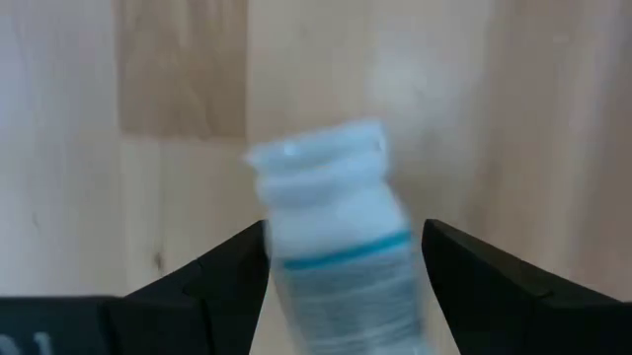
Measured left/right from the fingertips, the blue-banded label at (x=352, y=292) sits 0.1 cm left.
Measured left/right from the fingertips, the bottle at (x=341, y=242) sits 0.5 cm left.
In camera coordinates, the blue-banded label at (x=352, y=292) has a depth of 10.1 cm.
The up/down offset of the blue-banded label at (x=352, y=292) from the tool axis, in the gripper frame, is 1.3 cm down.
